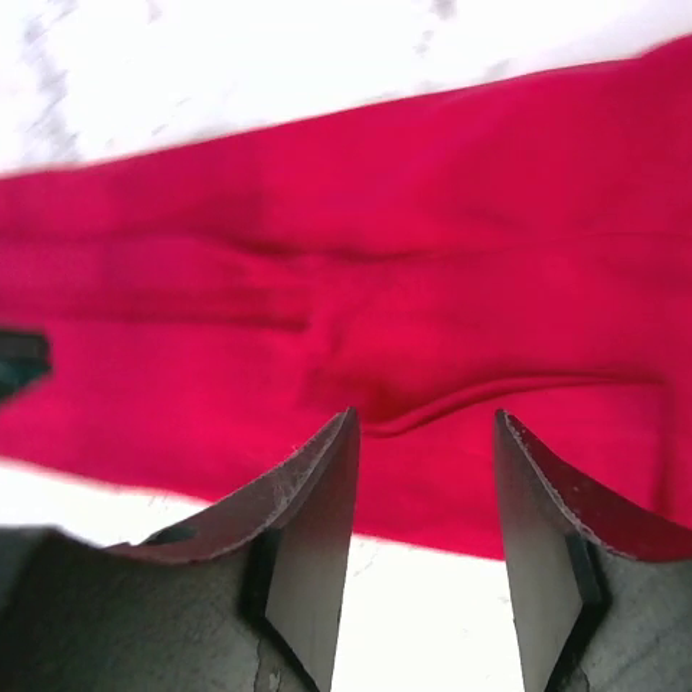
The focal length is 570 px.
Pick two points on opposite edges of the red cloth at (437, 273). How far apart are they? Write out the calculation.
Physical size ≈ 21.1 cm
Endpoints: (422, 96), (462, 552)
Size in pixels = √((462 - 422)² + (552 - 96)²) = 458 px
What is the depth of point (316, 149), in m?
0.279
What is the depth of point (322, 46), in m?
0.280
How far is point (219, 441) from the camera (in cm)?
32.3
